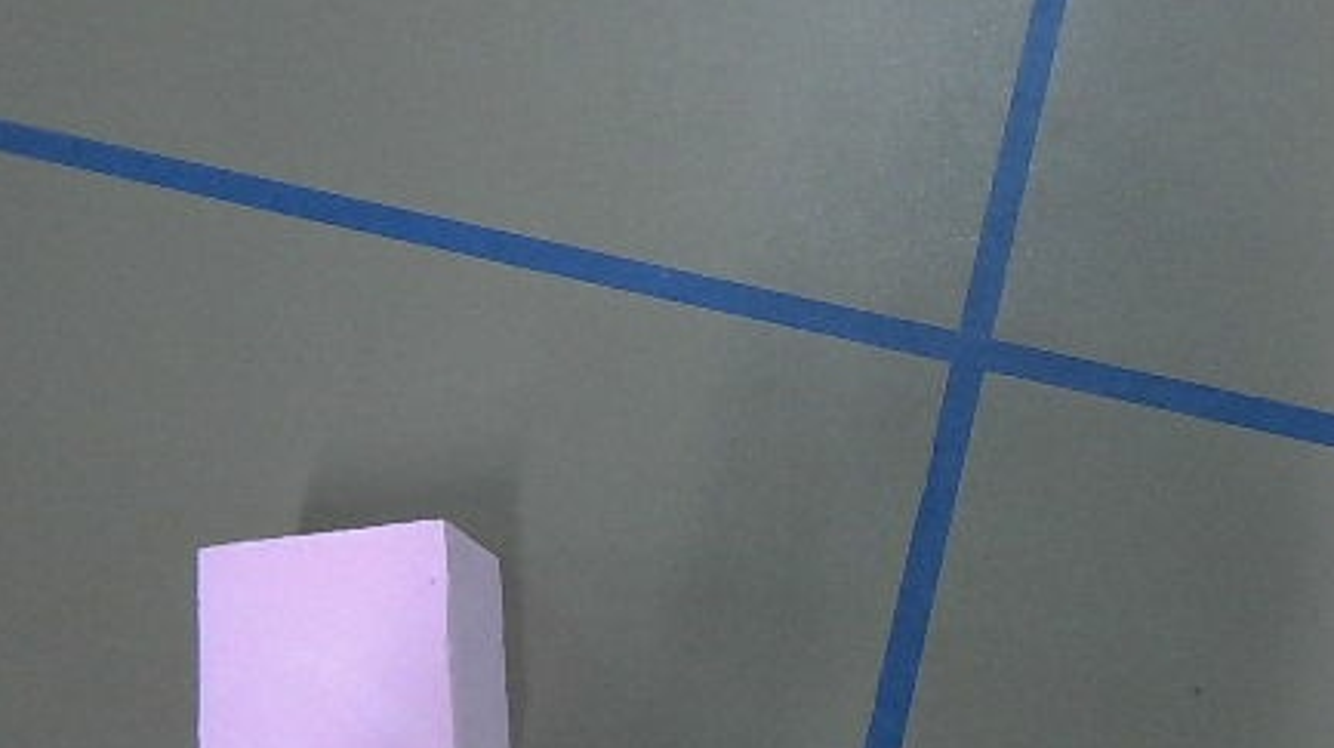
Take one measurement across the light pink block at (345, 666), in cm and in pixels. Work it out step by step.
Real size ≈ 7.4 cm
Endpoints: (200, 675), (501, 657)
Apparent size = sqrt((501 - 200)^2 + (675 - 657)^2) = 302 px
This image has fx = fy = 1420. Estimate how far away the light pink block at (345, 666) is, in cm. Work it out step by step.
Depth = focal length * real size / apparent size = 1420 * 7.4 / 302 = 34.8 cm
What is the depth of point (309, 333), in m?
0.42
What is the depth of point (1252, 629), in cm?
40.0
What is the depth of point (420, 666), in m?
0.34
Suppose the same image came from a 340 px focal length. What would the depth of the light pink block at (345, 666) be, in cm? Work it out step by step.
Depth = focal length * real size / apparent size = 340 * 7.4 / 302 = 8.3 cm
